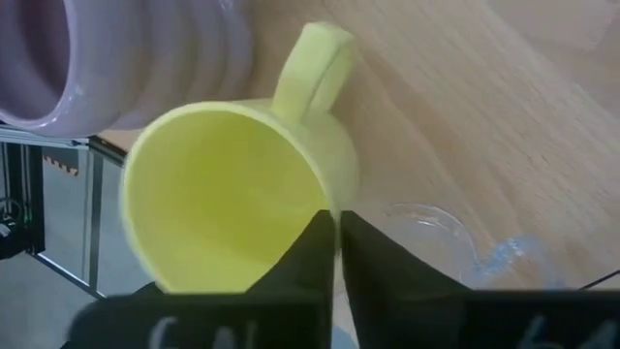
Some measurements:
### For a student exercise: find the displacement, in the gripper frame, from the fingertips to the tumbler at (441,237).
Right 66 mm, down 42 mm, forward 62 mm.

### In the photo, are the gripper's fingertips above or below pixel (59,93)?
Below.

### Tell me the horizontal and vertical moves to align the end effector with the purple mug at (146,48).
Left 67 mm, up 58 mm.

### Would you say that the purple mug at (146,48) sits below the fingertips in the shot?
No.

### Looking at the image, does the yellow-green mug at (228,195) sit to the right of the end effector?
No.

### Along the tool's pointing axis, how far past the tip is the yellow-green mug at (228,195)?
About 35 mm.

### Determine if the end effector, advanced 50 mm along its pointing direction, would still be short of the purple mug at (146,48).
No.

